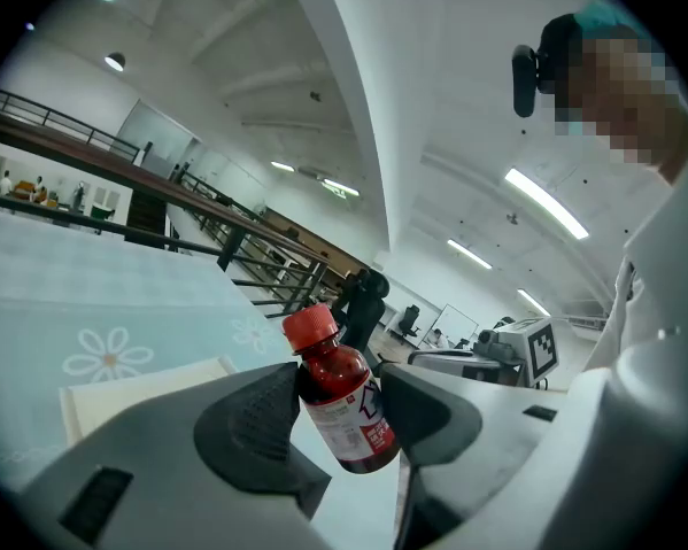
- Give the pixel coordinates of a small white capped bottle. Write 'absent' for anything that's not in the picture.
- absent
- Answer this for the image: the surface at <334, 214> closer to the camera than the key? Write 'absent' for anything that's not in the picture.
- absent
